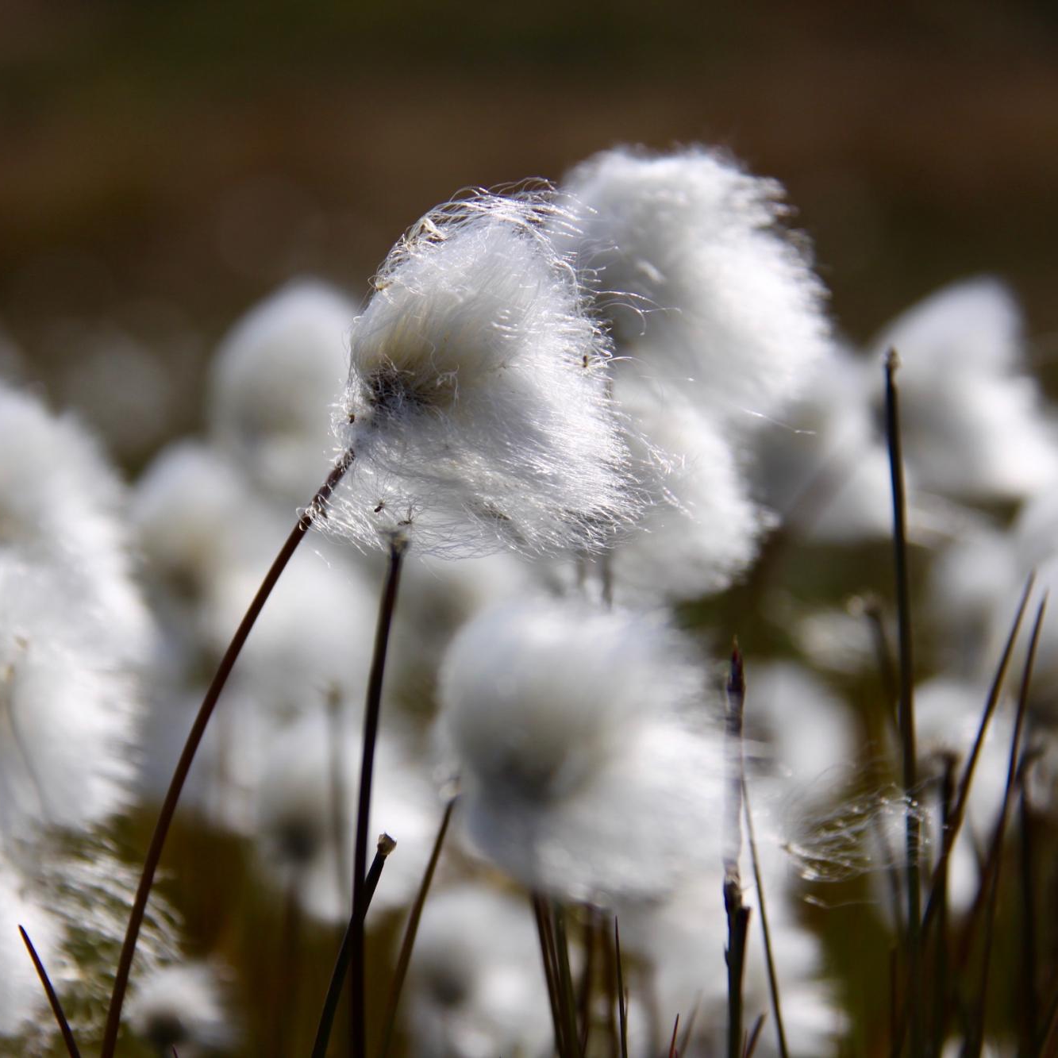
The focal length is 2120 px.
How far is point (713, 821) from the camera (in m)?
0.246
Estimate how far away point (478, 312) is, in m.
0.221
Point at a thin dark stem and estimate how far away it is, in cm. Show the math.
Location: (196, 742)
Edge pixels: (101, 1056), (348, 452)
Size in pixels = √((348 − 101)² + (1056 − 452)²) = 653 px
Physical size ≈ 6.8 cm
Distance = focal length × physical size / size in pixels = 2120 × 6.8 / 653 = 22.1 cm
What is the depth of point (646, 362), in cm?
26.1
